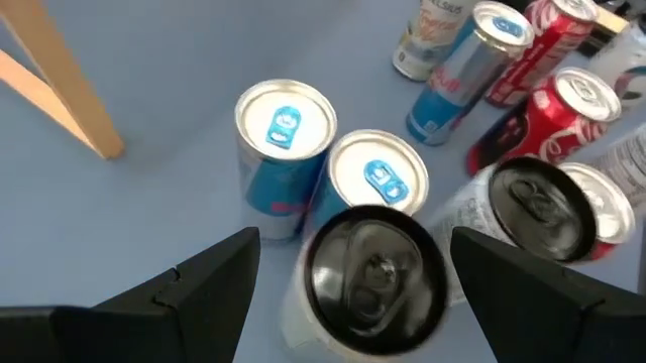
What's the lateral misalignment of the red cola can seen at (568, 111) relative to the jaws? The lateral shift required before the jaws line up with the red cola can seen at (568, 111) is 18cm right.
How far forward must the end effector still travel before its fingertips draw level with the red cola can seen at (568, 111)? Depth-wise, along the approach, the red cola can seen at (568, 111) lies in front of the fingers by 16cm.
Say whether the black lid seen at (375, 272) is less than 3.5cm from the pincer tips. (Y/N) Y
